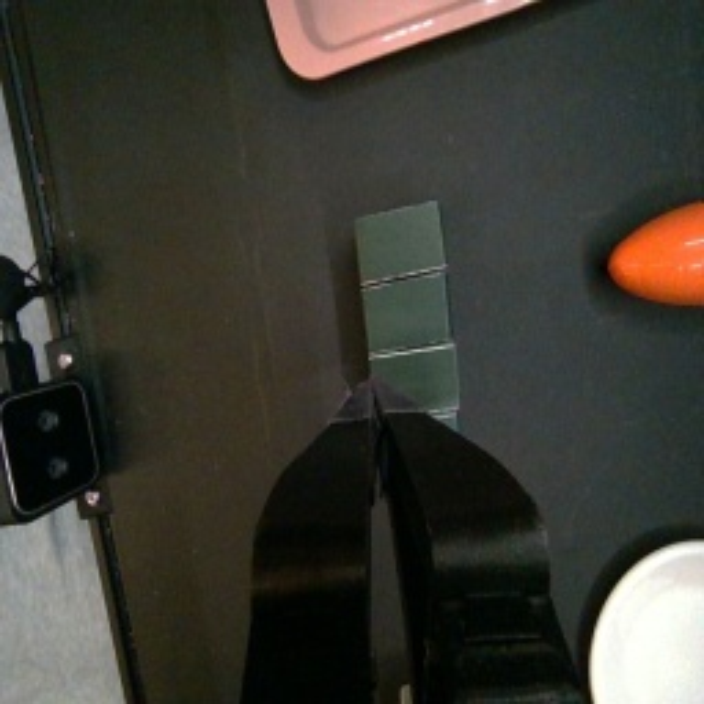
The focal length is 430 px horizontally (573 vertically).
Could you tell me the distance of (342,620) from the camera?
0.232ft

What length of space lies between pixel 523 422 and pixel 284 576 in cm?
18.3

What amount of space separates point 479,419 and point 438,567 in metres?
0.163

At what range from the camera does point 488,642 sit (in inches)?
2.67

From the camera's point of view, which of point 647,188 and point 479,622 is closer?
point 479,622

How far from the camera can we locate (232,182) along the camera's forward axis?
0.233m

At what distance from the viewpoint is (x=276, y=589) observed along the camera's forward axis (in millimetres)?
71

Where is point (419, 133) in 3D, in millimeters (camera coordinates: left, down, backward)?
(-34, -84, -223)

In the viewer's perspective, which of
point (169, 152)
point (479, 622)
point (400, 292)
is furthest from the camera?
point (169, 152)

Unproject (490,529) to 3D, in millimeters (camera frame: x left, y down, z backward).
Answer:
(-23, 23, -73)

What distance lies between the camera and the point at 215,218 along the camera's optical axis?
0.234 metres

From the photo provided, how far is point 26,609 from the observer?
0.852 feet

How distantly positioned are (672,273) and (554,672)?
178mm

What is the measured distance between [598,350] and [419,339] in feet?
0.324

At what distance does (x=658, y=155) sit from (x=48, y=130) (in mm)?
325

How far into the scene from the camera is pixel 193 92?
23.3cm

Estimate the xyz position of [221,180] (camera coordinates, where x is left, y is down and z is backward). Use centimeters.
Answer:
(7.2, -6.9, -23.3)

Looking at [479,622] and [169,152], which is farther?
[169,152]

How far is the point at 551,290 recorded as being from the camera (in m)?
0.219

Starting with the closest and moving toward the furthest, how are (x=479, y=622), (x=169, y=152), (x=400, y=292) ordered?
(x=479, y=622) → (x=400, y=292) → (x=169, y=152)

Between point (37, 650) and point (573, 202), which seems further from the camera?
point (37, 650)

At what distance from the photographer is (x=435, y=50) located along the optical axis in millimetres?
221

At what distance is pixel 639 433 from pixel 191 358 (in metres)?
0.239
